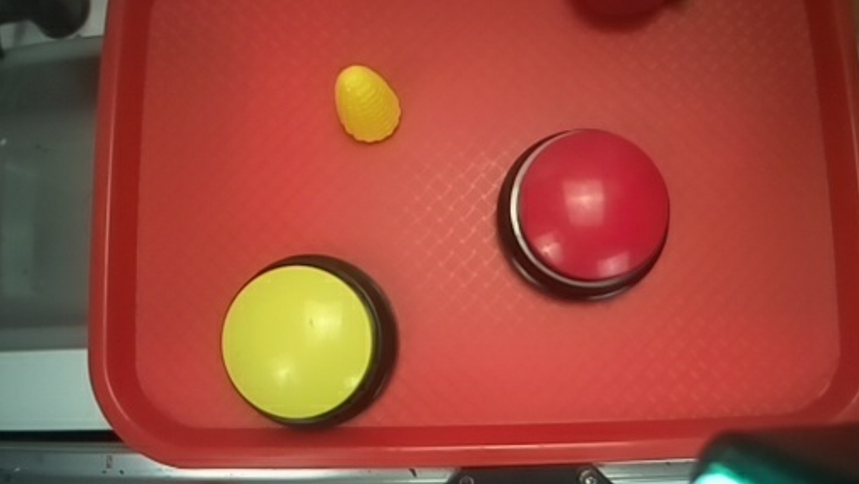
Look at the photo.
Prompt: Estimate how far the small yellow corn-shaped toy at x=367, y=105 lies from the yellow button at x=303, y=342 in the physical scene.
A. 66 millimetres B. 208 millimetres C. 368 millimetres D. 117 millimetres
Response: D.

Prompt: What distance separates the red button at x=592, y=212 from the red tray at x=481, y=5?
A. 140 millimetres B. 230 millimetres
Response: A.

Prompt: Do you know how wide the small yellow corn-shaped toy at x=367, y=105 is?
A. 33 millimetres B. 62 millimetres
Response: A.

